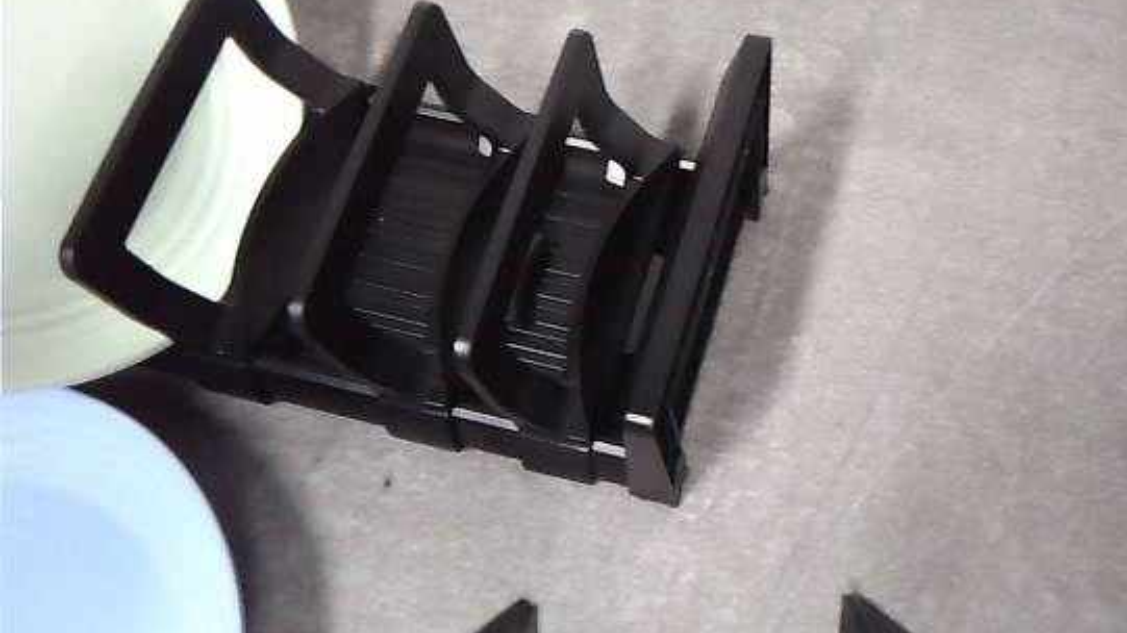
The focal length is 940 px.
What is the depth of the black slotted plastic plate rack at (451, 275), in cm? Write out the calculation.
Real size ~ 12.1 cm
Edge pixels: (363, 418), (457, 42)
Apparent size = sqrt((457 - 363)**2 + (418 - 42)**2) = 388 px
Distance = focal length * real size / apparent size = 940 * 12.1 / 388 = 29.3 cm
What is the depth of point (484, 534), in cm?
29.7
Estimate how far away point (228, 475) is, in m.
0.309
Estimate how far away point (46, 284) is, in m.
0.294
